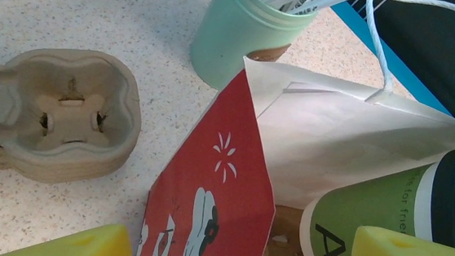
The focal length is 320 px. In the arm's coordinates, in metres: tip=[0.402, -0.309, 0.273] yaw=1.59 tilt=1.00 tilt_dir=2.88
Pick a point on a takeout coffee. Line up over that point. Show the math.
Takeout coffee: at (367, 211)
Spot straight below the gripper: (192, 254)
Gap right in the picture ≈ 0.091 m
Gap up in the picture ≈ 0.024 m
Picture right, in the arm's axes = (cos(yaw), sin(yaw)) = (cos(1.59), sin(1.59)) = (-0.019, 1.000)
Picture up, in the arm's axes = (-sin(yaw), cos(yaw)) = (-1.000, -0.019)
Move = gap right * picture right + gap up * picture up = 0.091 * (-0.019, 1.000) + 0.024 * (-1.000, -0.019) = (-0.026, 0.091) m
Goal = tip + move = (0.402, -0.309) + (-0.026, 0.091) = (0.376, -0.218) m
Length of the move = sqrt((-0.026)^2 + 0.091^2) = 0.095 m
Lined up to begin with (within 0.02 m)? 0.095 >= 0.02, so no
